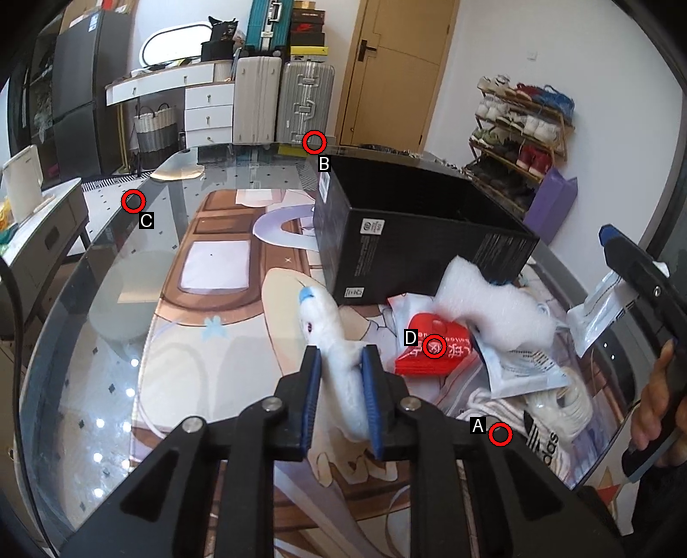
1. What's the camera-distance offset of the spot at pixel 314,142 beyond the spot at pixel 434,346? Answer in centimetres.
155.4 centimetres
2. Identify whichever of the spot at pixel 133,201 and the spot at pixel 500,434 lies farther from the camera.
the spot at pixel 133,201
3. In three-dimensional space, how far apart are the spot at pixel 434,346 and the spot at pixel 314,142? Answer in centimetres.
190.0 centimetres
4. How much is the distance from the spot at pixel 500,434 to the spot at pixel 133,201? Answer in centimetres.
42.2 centimetres
